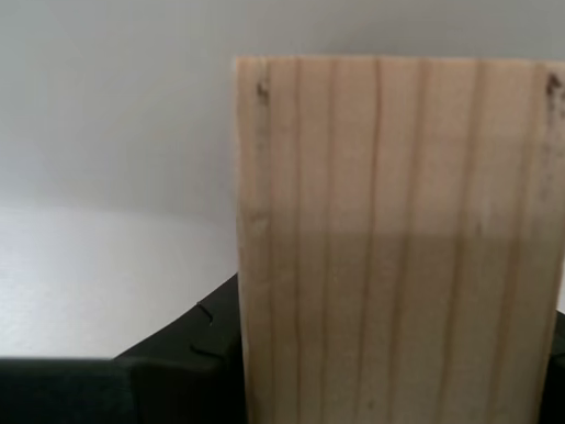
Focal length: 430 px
Along the viewing direction, how far away is point x=110, y=173? A rough figure will do. 14 centimeters
Would point x=55, y=115 be more than 7 centimeters from the camera in this shot? Yes
depth from camera for point x=105, y=147
A rough figure will do. 14 centimeters
